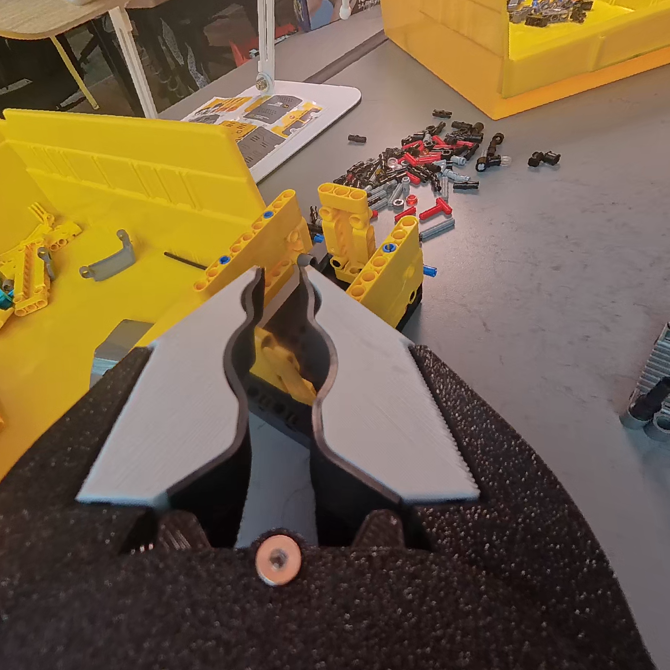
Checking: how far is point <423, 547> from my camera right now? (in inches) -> Approximately 2.6 inches.
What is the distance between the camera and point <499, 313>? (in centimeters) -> Approximately 21.7 centimeters.
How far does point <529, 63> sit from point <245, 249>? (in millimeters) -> Approximately 250 millimeters.
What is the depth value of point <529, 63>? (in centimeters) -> Approximately 27.5 centimeters.
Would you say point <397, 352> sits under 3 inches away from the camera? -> No.
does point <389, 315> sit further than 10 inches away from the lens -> No.
